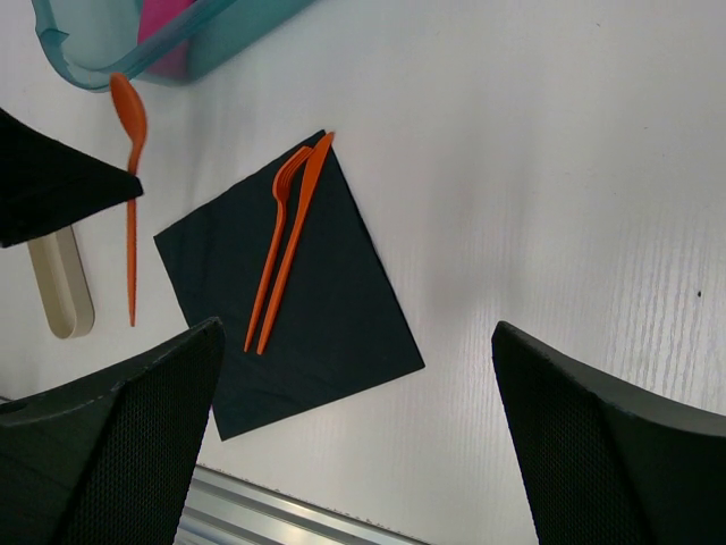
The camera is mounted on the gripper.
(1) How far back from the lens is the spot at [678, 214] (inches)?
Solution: roughly 10.1 in
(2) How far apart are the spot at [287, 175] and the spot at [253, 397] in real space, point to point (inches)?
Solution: roughly 7.5 in
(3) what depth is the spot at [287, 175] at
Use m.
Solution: roughly 0.352 m
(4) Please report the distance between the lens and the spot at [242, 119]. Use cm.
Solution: roughly 37.5 cm
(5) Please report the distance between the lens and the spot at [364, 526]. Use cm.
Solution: roughly 34.4 cm
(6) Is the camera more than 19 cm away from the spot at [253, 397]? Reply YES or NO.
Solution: YES
